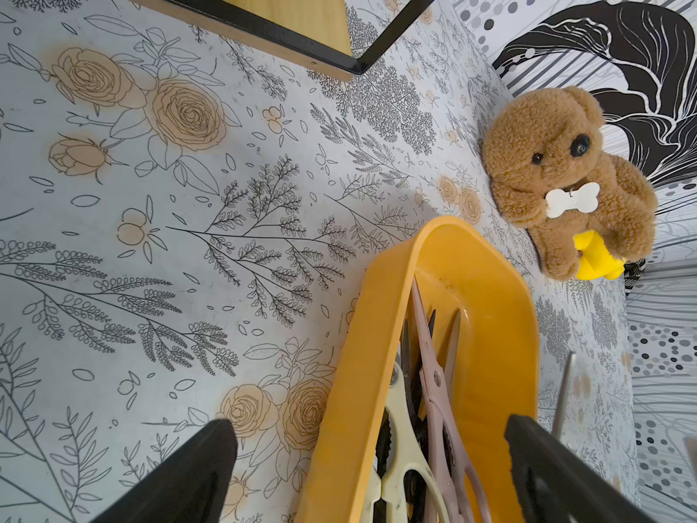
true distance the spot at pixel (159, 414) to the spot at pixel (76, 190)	0.105 m.
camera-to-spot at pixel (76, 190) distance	0.142 m.
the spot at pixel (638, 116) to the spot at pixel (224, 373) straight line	0.655 m.
